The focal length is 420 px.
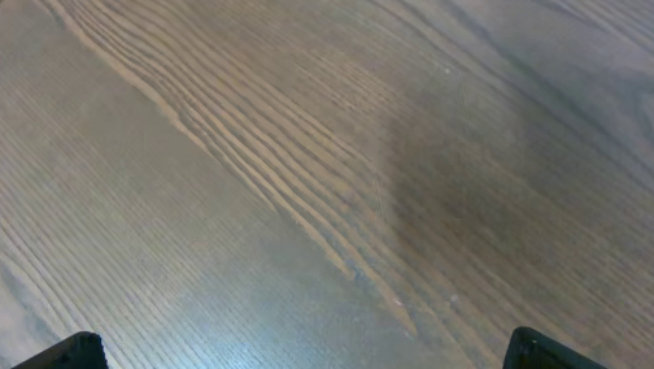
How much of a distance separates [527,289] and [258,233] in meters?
0.201

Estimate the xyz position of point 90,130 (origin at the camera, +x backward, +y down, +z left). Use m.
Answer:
(-0.361, -0.048, 0.211)

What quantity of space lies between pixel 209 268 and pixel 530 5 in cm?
34.6

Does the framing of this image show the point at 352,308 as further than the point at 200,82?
No

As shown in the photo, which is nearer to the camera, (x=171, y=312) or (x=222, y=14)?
(x=171, y=312)

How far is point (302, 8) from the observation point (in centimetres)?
38.8

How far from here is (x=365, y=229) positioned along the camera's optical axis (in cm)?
32.6

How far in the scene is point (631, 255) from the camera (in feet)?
1.024

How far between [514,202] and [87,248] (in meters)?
0.340

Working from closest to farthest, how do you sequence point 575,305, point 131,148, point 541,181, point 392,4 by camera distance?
point 575,305 → point 541,181 → point 131,148 → point 392,4

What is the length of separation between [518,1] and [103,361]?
40.8cm

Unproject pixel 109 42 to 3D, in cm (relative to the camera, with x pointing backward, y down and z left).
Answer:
(-38.8, -13.5, 20.6)

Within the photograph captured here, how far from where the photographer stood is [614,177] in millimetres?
330

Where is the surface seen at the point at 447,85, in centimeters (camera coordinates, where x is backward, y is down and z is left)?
(-35.9, -8.1, -9.8)

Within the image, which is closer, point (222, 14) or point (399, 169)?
point (399, 169)

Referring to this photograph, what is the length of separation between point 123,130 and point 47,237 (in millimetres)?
110

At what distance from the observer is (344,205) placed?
1.087 ft

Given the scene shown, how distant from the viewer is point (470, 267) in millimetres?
314

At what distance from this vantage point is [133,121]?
362 mm

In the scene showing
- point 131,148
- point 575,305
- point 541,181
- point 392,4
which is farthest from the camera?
point 392,4

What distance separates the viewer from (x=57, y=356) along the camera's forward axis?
0.079 m

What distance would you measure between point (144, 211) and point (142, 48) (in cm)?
15.7

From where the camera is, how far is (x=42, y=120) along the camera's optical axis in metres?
0.367
